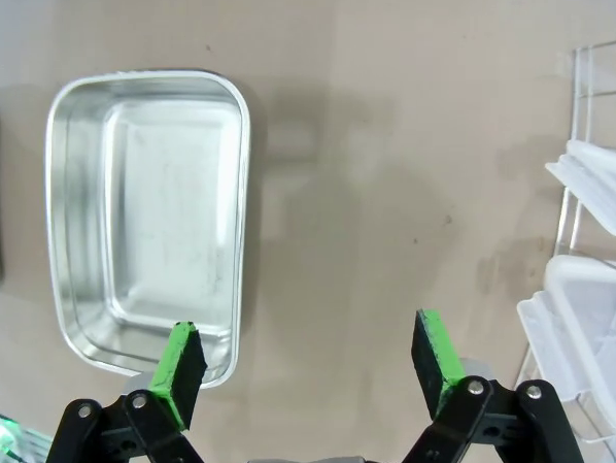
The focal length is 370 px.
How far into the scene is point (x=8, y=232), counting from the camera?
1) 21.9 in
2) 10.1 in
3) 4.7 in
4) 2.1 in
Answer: 2
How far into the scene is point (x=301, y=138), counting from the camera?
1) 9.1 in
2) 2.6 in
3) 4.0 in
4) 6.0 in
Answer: 1
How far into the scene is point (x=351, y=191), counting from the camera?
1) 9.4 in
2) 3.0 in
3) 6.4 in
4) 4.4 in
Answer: 1
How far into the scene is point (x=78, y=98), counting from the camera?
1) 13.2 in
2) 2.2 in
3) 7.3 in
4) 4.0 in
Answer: 3
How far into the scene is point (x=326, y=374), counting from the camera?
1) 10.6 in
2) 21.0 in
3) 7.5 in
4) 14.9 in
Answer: 1
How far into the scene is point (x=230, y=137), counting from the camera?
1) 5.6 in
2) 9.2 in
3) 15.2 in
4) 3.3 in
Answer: 2
